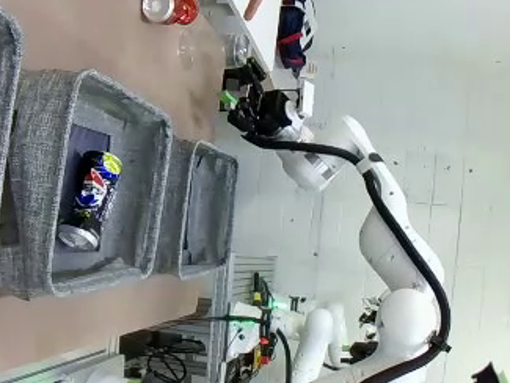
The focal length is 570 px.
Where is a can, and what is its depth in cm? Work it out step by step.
Position in the image: (80, 231)
Opposite edges: (75, 248), (105, 152)
Span in the image = √((105 - 75)² + (248 - 152)²) = 101 px
Physical span ≈ 12.0 cm
Distance from the camera = focal length × physical span / span in the image = 570 × 12.0 / 101 = 67.7 cm
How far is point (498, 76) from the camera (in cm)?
348.1
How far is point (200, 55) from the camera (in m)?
1.072
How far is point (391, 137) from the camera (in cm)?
360.0
